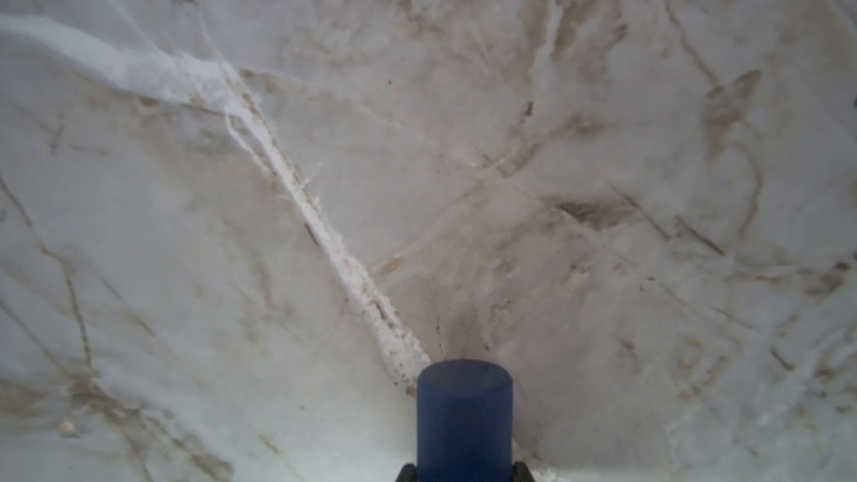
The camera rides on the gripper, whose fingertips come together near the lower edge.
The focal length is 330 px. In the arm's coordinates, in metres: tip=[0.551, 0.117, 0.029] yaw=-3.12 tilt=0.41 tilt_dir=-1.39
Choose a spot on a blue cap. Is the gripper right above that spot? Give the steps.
Blue cap: at (483, 443)
Where the gripper would land: (460, 481)
Gap right in the image ≈ 0.006 m
Gap up in the image ≈ 0.019 m
Image right, in the arm's axes = (cos(yaw), sin(yaw)) = (cos(-3.12), sin(-3.12)) = (-1.000, -0.022)
Image up, in the arm's axes = (-sin(yaw), cos(yaw)) = (0.022, -1.000)
Move = gap right × image right + gap up × image up = 0.006 × (-1.000, -0.022) + 0.019 × (0.022, -1.000) = (-0.006, -0.019) m
Target = tip + move = (0.551, 0.117) + (-0.006, -0.019) = (0.545, 0.098) m
Length of the move = √((-0.006)² + (-0.019)²) = 0.01992 m
Lined up (within 0.02 m)? 0.01992 < 0.02, so yes
